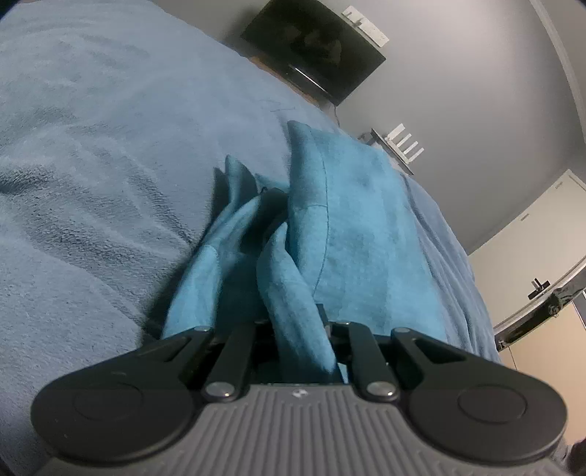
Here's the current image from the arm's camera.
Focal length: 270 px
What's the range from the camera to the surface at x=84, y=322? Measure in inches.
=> 4.6 inches
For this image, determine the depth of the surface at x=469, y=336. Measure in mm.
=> 584 millimetres
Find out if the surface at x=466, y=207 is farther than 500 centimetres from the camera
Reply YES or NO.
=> NO
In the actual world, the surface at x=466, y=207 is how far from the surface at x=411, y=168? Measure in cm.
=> 81.9 centimetres
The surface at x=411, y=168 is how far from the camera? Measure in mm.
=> 2042 millimetres
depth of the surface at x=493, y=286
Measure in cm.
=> 226.4 centimetres
